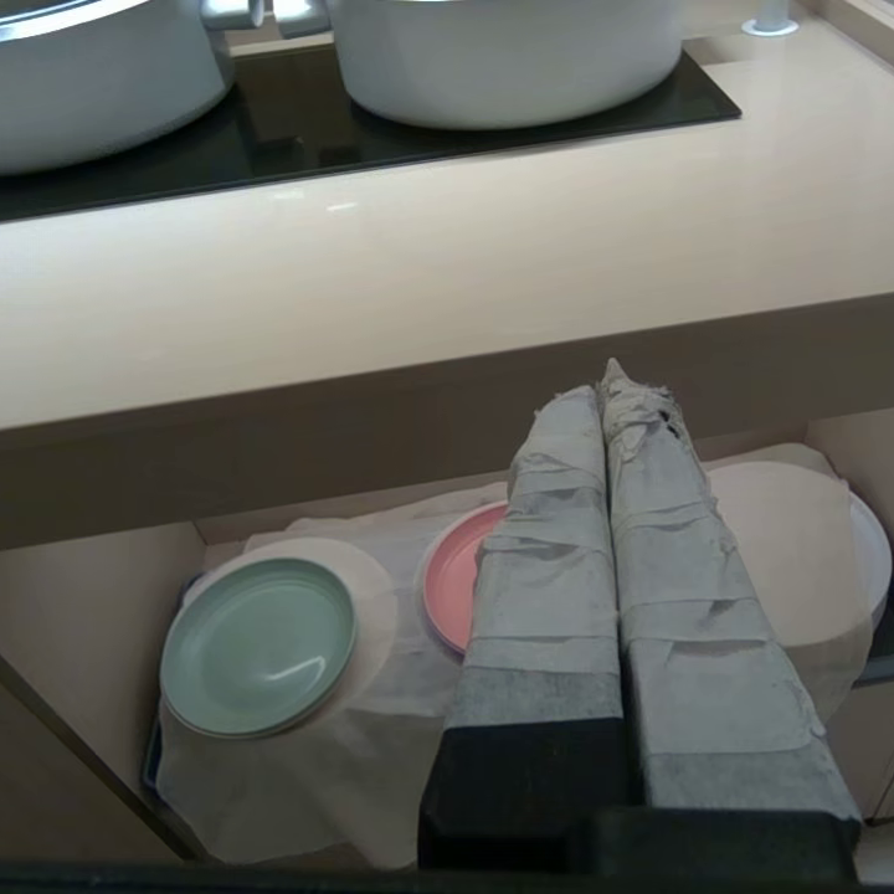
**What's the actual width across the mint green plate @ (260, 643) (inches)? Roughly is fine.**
It measures about 7 in.

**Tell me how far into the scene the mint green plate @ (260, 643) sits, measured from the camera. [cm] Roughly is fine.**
Roughly 79 cm from the viewpoint.

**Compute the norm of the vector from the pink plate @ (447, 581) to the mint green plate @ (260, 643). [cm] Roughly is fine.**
I get 19 cm.

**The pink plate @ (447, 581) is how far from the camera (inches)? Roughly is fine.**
About 32 in from the camera.

